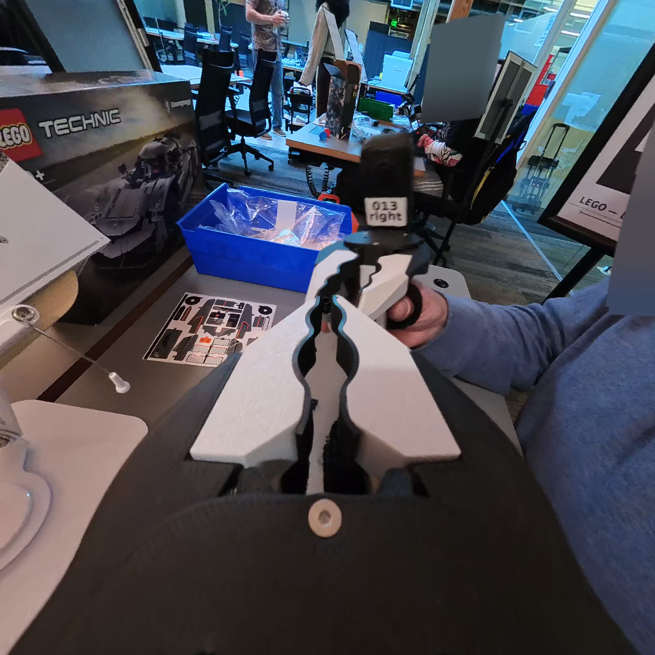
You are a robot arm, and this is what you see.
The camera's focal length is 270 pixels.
Question: What distance separates the spot at pixel (255, 46) from the camera? Reply in plain English.
Answer: The z-distance from the camera to the spot at pixel (255, 46) is 111.4 inches.

Question: Can you measure the spot at pixel (145, 260) to the spot at pixel (195, 214)? Reply in plain English.
Answer: The spot at pixel (145, 260) and the spot at pixel (195, 214) sit about 4.7 inches from each other.

Question: Depth estimate for the spot at pixel (145, 260), please. Reply in plain English.
Answer: Relative to the camera, the spot at pixel (145, 260) sits at a depth of 18.8 inches.

Question: How far is the spot at pixel (311, 285) from where the picture was taken? Reply in plain English.
Answer: The spot at pixel (311, 285) appears at a camera distance of 7.7 inches.

Question: Depth reading at the spot at pixel (546, 439)? Reply in plain English.
Answer: Looking through the camera, the spot at pixel (546, 439) is about 12.6 inches away.

Question: What is the distance between the camera and the spot at pixel (195, 214)? Reply in plain English.
Answer: The spot at pixel (195, 214) is at a depth of 19.3 inches.

